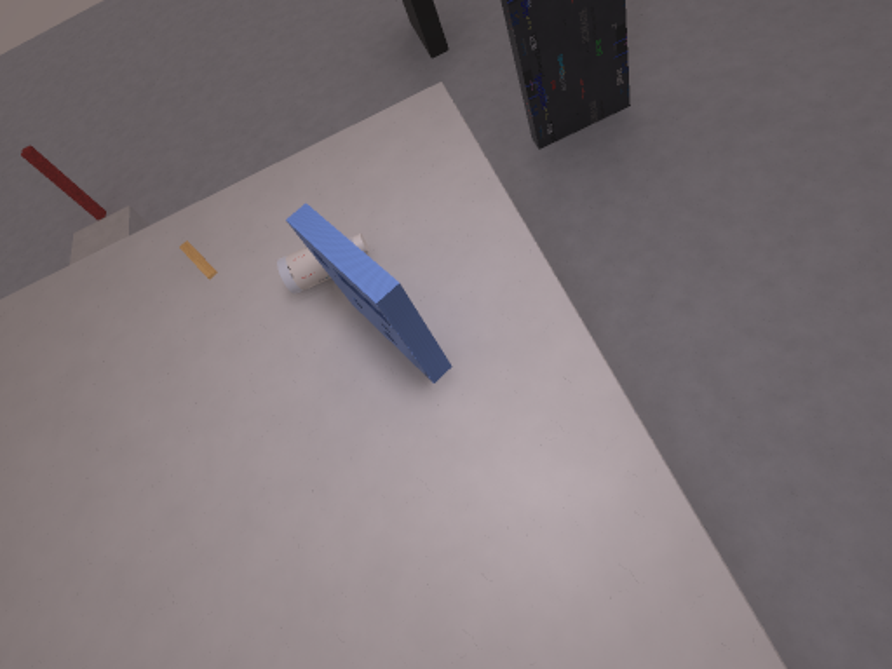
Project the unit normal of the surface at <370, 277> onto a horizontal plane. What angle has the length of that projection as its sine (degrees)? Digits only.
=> 0
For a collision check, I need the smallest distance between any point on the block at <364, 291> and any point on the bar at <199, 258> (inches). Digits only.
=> 11.4
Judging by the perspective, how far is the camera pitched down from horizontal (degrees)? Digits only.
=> 54
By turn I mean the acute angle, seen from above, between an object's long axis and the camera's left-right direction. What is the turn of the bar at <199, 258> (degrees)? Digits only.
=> 47
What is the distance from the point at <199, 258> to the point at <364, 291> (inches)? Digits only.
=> 21.4
